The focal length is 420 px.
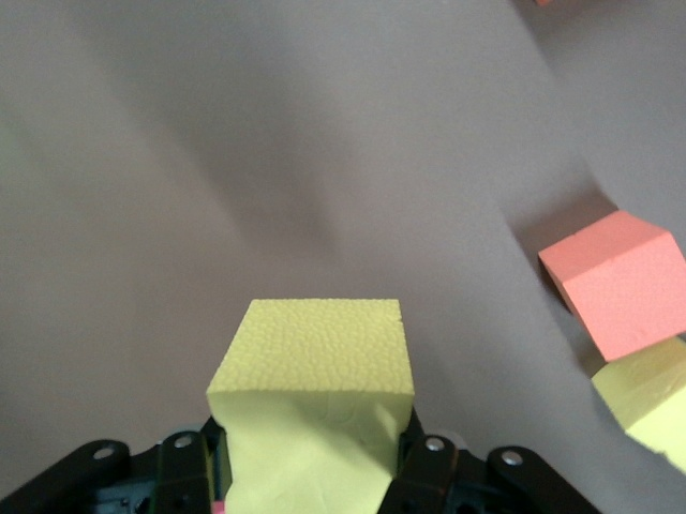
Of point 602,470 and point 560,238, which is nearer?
point 560,238

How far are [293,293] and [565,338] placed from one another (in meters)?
0.21

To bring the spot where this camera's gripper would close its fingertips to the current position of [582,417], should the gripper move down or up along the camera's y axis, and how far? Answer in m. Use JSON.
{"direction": "down", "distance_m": 0.063}

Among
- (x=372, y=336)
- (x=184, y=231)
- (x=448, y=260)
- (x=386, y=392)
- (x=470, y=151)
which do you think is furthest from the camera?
(x=184, y=231)

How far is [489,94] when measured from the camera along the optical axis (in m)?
0.27

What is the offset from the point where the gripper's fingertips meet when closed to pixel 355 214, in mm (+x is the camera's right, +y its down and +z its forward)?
(17, -97, 143)

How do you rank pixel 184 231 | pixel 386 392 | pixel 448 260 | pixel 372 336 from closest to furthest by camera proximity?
pixel 386 392, pixel 372 336, pixel 448 260, pixel 184 231

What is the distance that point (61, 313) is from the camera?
0.38m

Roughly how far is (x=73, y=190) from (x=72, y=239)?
4.4 centimetres

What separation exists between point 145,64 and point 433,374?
1.054ft

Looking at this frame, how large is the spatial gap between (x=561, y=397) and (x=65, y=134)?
17.44 inches

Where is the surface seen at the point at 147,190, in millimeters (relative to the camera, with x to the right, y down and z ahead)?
(-158, -57, 327)

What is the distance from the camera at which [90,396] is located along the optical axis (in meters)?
0.41

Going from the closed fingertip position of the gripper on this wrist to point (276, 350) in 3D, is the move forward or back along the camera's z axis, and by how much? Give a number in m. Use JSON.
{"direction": "back", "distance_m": 0.028}

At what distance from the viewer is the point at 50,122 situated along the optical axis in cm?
32.2

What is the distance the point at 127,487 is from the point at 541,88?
29.1 centimetres

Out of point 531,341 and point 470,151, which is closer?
point 470,151

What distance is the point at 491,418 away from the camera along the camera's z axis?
34.4 cm

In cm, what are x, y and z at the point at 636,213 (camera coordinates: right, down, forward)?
(19.5, -3.2, 27.7)

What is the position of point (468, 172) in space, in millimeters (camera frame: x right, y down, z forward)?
(84, -61, 285)

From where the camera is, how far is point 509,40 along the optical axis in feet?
0.84

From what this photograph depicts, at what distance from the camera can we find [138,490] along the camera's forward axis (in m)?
0.10

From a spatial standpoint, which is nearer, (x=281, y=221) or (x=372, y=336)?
(x=372, y=336)

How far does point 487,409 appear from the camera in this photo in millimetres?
342

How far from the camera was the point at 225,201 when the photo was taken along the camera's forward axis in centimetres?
32.0

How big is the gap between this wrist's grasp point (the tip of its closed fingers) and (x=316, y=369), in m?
0.05

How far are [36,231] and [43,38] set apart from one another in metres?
0.15
